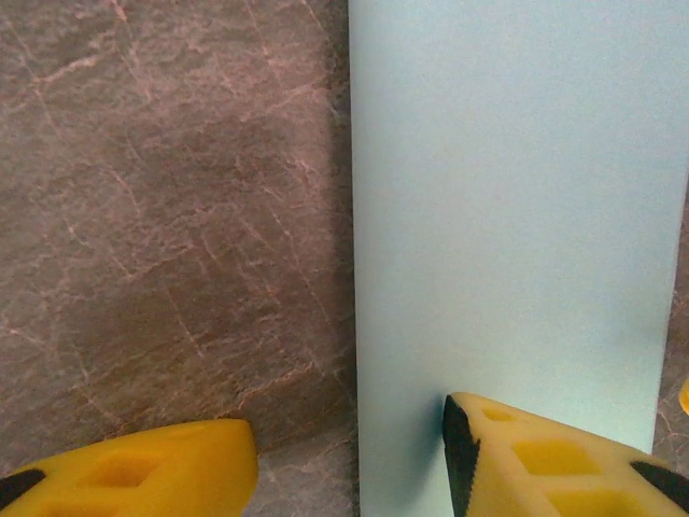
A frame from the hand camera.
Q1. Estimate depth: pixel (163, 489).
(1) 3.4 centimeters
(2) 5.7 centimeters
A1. (2) 5.7 centimeters

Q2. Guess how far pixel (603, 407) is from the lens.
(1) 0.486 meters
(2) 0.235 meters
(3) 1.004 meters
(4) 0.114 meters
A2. (4) 0.114 meters

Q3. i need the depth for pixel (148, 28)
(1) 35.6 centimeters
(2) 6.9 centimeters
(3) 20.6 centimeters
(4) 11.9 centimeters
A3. (2) 6.9 centimeters

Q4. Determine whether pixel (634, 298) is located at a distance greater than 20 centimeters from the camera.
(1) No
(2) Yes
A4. (1) No

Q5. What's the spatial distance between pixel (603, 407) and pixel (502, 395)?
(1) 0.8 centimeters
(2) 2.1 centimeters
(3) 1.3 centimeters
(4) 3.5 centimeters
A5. (4) 3.5 centimeters

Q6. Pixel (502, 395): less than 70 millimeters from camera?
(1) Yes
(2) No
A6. (2) No

